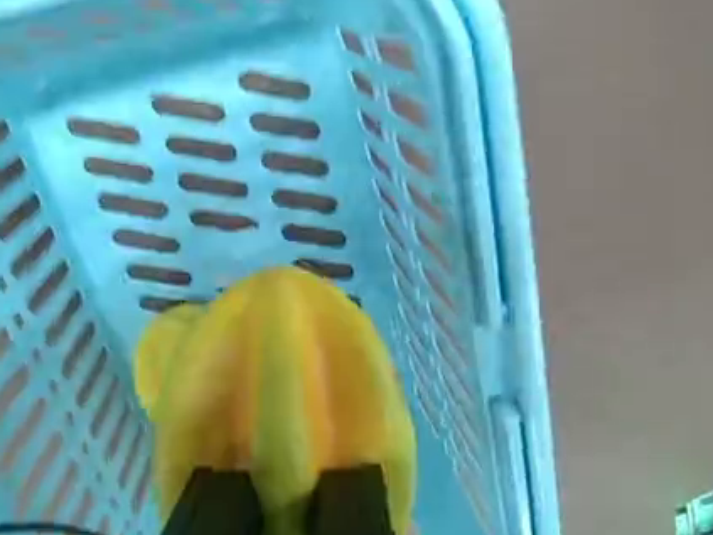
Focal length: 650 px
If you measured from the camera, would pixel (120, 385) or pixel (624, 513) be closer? pixel (120, 385)
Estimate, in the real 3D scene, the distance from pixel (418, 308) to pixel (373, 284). 6.7 cm
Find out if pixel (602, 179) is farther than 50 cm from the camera no
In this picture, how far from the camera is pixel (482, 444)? 26.2 cm
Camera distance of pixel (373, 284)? 39.9 cm
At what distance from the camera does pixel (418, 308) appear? 33.7 cm
